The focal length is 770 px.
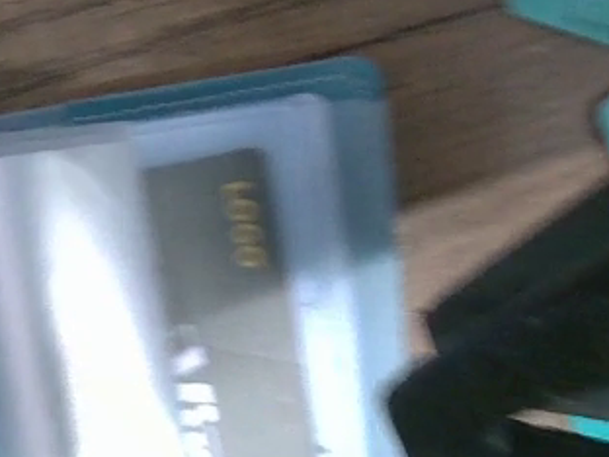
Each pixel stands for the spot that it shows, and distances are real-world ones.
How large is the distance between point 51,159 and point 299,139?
43 mm

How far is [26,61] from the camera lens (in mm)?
134

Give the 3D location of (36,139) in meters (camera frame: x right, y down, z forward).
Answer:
(-0.043, -0.014, 0.120)

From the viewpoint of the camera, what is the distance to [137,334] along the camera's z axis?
5.03 inches

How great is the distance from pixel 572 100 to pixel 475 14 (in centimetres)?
2.9

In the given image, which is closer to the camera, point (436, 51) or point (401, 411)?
point (401, 411)

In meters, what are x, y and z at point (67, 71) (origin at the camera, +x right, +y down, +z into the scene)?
(-0.043, -0.028, 0.136)

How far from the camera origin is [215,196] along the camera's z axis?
0.433 feet

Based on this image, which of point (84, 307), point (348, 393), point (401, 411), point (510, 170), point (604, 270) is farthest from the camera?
point (510, 170)

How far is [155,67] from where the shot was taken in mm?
142

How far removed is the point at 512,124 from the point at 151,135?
80mm

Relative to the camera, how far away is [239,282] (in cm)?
13.5

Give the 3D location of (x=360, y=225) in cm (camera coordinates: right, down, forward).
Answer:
(1.0, 0.0, 14.8)

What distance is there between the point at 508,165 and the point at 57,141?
0.095 metres

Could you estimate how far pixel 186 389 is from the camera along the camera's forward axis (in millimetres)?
133

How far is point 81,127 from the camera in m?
0.124

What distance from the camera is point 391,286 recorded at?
6.07 inches

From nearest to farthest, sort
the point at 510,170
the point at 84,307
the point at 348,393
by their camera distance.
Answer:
the point at 84,307 < the point at 348,393 < the point at 510,170

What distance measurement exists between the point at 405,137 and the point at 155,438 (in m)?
0.077

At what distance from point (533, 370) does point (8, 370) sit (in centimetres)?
8.3

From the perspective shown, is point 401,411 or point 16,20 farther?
point 16,20

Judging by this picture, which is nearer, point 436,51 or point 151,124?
point 151,124

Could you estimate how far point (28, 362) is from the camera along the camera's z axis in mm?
122
